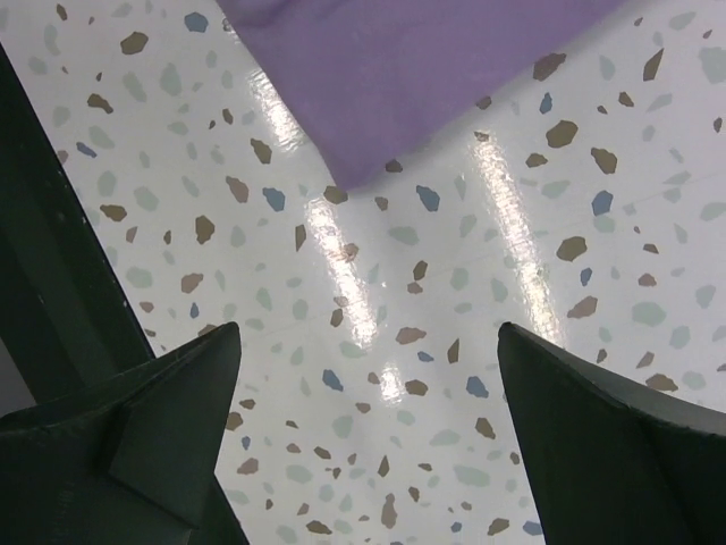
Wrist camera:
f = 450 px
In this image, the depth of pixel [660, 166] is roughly 0.266 meters.
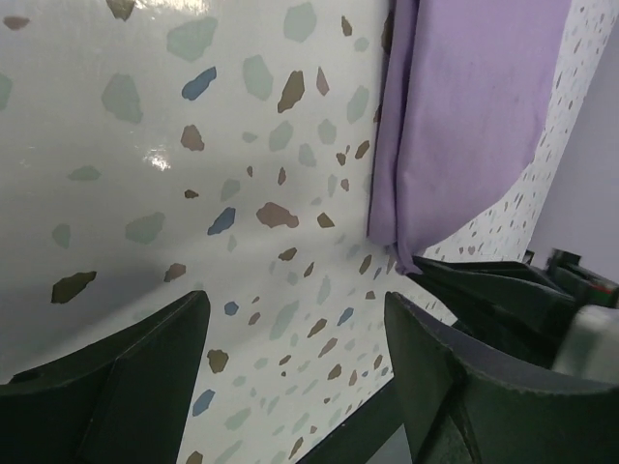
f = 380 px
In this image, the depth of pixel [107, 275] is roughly 0.137 meters.
